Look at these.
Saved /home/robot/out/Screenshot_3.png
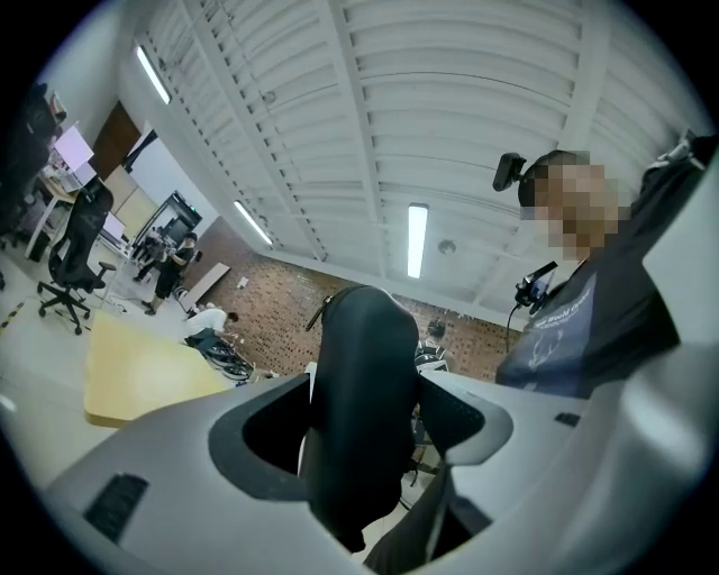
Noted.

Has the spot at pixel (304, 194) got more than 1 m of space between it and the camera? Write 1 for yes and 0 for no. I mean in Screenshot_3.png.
1
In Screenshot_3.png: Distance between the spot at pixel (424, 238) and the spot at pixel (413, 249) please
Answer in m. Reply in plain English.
Close to 0.24 m.
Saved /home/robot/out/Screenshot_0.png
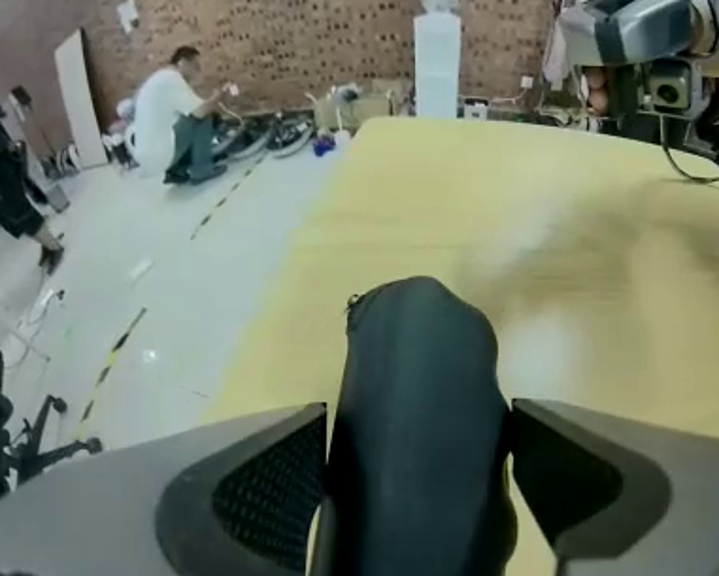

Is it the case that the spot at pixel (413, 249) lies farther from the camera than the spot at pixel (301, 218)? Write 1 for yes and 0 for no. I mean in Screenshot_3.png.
0
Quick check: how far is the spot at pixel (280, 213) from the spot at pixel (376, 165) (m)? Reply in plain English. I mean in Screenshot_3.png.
Close to 2.21 m.
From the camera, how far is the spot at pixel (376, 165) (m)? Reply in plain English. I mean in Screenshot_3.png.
1.58 m, roughly.
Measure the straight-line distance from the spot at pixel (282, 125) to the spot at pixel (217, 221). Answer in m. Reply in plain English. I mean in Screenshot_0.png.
I'd say 1.06 m.
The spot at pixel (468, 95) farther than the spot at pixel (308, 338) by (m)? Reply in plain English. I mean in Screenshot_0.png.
Just about 1.63 m.
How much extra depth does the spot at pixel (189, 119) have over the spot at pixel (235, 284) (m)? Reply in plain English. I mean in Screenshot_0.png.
0.35 m behind.
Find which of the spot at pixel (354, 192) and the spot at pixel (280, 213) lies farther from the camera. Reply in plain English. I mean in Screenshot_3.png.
The spot at pixel (280, 213) sits farther back.
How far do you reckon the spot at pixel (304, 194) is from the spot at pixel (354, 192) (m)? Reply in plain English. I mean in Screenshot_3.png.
Around 0.86 m.
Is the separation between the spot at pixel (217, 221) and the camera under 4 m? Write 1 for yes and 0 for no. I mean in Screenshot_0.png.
1
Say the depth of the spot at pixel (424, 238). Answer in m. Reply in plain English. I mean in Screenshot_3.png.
It's about 1.66 m away.
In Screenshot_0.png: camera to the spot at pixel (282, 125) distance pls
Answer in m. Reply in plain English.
About 2.14 m.
